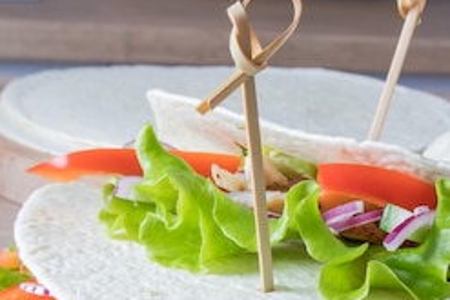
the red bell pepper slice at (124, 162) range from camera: 57.3 cm.
